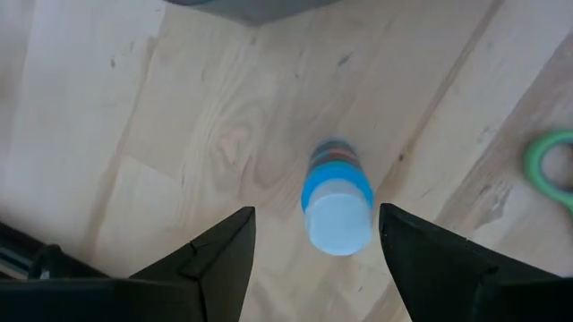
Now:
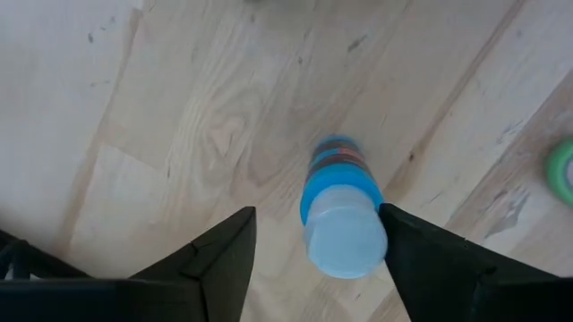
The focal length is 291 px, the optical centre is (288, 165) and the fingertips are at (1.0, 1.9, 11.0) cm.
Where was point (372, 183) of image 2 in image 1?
[364, 178]
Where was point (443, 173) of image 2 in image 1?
[431, 171]
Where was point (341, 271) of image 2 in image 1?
[337, 249]
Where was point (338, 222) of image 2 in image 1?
[333, 208]
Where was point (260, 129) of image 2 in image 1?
[264, 137]
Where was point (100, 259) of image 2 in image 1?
[122, 263]
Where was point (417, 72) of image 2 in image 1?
[401, 82]
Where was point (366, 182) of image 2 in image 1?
[358, 176]
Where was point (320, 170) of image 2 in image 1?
[316, 168]
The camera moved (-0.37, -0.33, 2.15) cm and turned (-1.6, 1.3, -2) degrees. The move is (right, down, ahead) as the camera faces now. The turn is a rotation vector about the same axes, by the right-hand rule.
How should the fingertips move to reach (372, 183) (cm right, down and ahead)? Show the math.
Match in image 1: (364, 178)
Lens distortion: small, but there's too little parallax to triangulate reliably
Depth ~ 12.0 cm
Right of the camera = (x - centre x) * depth / focal length = (372 - 288) * 12.0 / 291 = 3.5 cm
Down from the camera = (y - centre y) * depth / focal length = (183 - 165) * 12.0 / 291 = 0.7 cm
From the fingertips = (right, down, depth) - fingertips = (3.5, 0.7, 12.0) - (1.0, 1.9, 11.0) = (2.5, -1.2, 1.0) cm
Between the fingers? maybe
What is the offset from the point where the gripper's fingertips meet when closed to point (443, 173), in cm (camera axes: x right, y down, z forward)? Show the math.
Match in image 1: (431, 171)
Lens distortion: small
Corrected for the turn = (431, 171) rotated by (1.6, -1.3, 2) degrees = (423, 168)
Parallax in x = 423 - 443 = -20 px
Pixels from centre = 423 - 288 = 135 px
Depth = (focal length * move right - pixels from centre * move ahead) / parallax = (291 * (-0.37) - 135 * 2.15) / (-20) = (-107.67 - 290.25) / (-20) = -397.92 / (-20) = 19.9 cm
Right of the camera = (x - centre x) * depth / focal length = (443 - 288) * 19.9 / 291 = 10.6 cm
Down from the camera = (y - centre y) * depth / focal length = (173 - 165) * 19.9 / 291 = 0.5 cm
From the fingertips = (right, down, depth) - fingertips = (10.6, 0.5, 19.9) - (1.0, 1.9, 11.0) = (9.6, -1.4, 8.9) cm
Between the fingers? no
